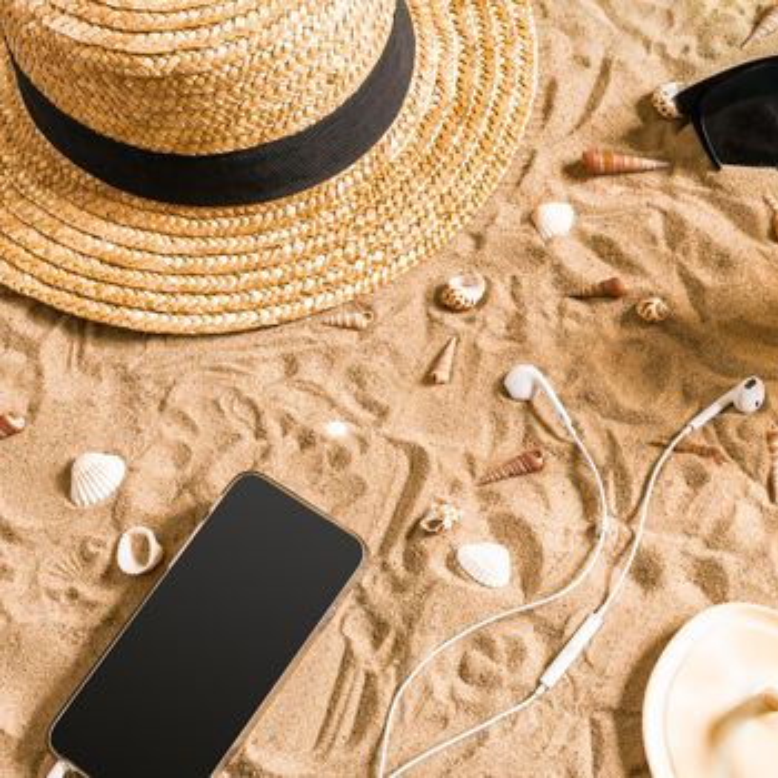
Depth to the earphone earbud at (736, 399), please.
81.2 centimetres
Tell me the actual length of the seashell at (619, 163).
4.2 centimetres
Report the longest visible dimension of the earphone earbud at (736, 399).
3.9 centimetres
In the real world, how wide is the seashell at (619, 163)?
1.1 centimetres
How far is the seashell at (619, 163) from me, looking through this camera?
88.0 centimetres
